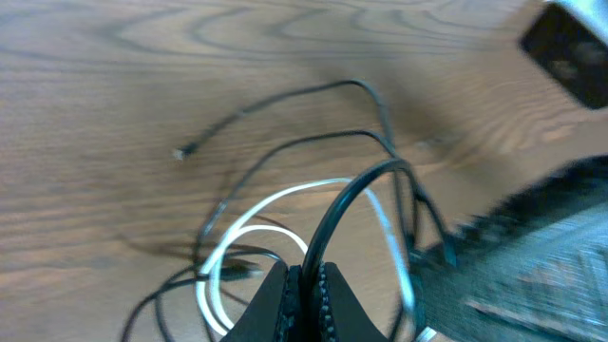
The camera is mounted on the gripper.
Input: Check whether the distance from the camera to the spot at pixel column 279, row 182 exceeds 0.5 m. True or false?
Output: false
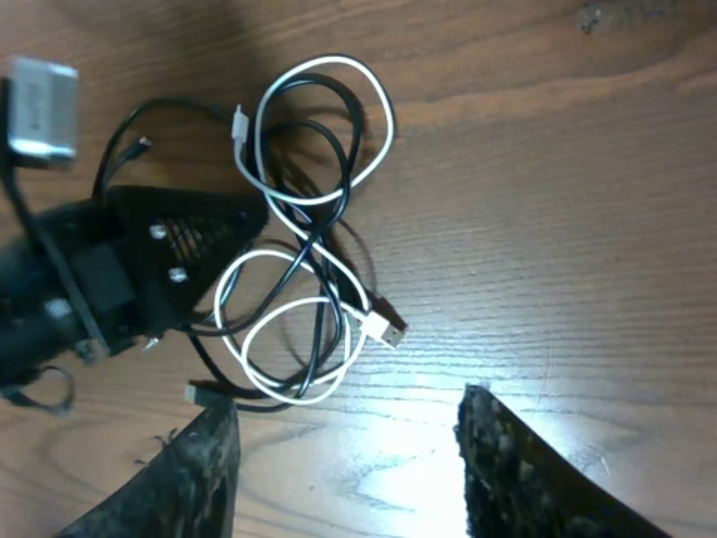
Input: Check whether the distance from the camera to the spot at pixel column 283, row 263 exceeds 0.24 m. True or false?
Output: true
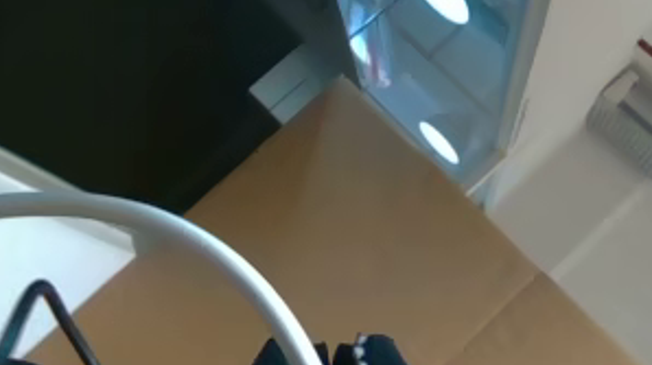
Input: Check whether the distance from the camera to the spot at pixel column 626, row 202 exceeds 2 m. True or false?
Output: true
